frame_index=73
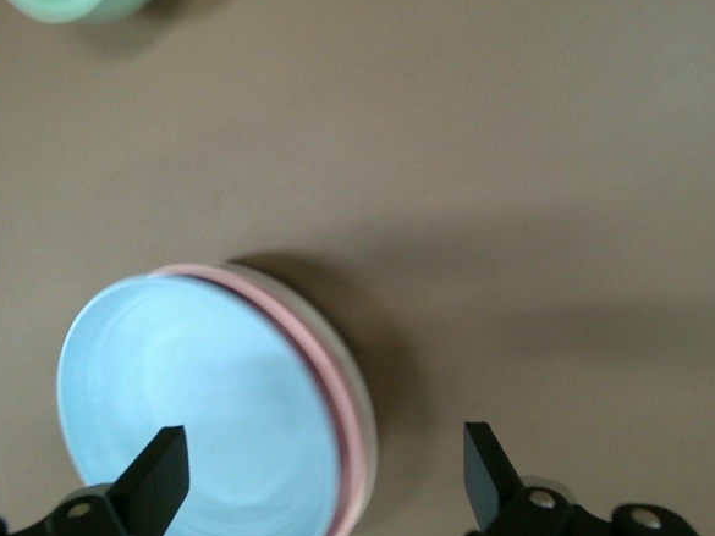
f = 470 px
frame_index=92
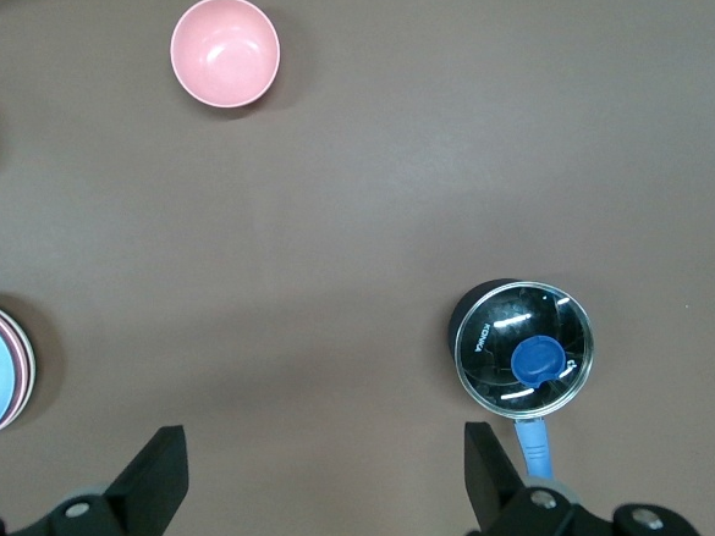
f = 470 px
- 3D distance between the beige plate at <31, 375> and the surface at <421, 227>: 57.7 cm
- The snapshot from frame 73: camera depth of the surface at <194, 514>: 29.6 cm
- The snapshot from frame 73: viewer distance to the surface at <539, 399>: 24.3 cm
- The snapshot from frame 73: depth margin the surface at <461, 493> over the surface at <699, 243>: 7.1 cm
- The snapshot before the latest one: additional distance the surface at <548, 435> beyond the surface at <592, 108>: 3.8 cm
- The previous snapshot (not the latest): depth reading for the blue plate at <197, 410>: 29.0 cm
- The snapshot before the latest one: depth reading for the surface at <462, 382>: 25.8 cm
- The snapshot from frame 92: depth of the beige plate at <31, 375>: 65.0 cm
